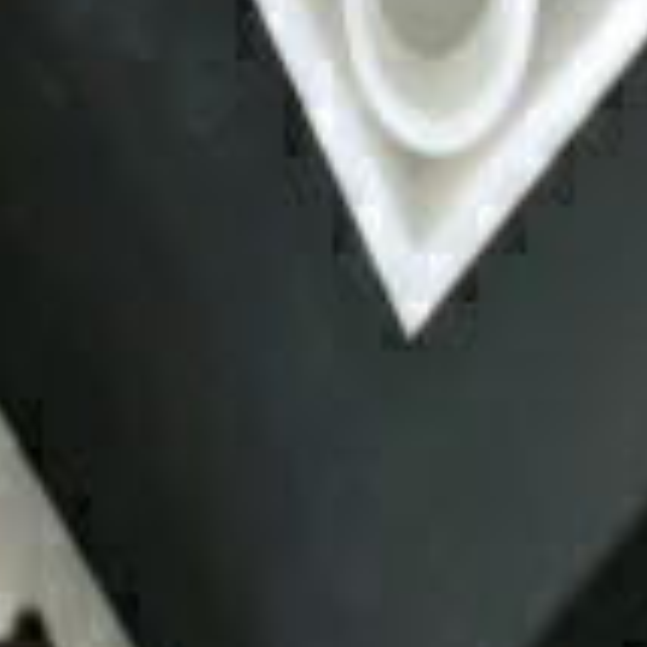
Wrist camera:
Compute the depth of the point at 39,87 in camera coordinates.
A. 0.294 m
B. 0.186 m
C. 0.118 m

B.

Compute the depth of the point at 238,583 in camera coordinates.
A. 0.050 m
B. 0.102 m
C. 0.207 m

C.

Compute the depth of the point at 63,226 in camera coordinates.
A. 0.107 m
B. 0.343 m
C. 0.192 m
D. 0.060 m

C.

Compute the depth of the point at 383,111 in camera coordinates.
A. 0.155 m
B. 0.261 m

A.

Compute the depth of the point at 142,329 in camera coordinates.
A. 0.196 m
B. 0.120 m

A.

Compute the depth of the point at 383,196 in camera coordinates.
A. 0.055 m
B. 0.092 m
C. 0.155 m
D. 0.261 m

C.

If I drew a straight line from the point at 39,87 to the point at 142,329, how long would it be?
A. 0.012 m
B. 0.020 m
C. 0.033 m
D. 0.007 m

C.

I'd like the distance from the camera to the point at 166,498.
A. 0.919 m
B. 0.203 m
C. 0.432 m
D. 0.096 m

B.

